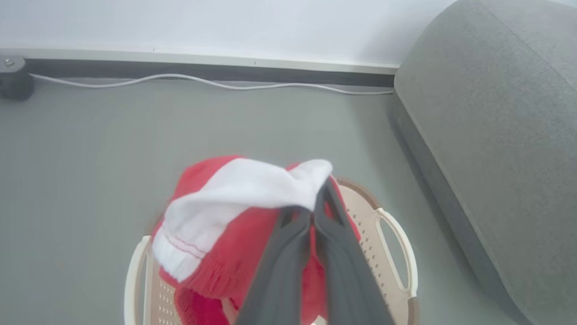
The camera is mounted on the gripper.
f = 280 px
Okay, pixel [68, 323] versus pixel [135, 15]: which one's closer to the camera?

pixel [68, 323]

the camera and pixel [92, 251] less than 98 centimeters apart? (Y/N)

Y

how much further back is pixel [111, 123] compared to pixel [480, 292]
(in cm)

9.5

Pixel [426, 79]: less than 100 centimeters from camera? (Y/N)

Y

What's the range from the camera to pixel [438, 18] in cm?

49.8

